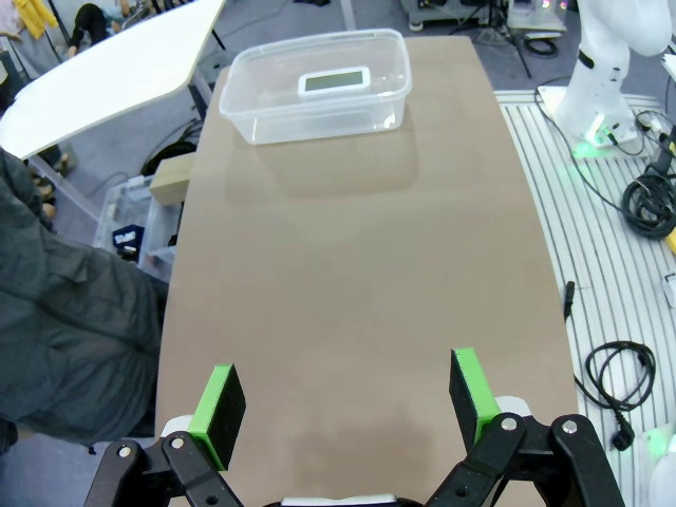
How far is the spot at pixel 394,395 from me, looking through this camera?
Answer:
Maybe 46.9 cm.
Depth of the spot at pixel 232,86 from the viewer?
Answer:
Looks like 64.9 cm.
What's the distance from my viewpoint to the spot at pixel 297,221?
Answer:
Maybe 60.3 cm.
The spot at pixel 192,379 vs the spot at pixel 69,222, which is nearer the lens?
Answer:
The closer one is the spot at pixel 192,379.
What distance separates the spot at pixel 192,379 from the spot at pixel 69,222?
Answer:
Approximately 224.2 cm.
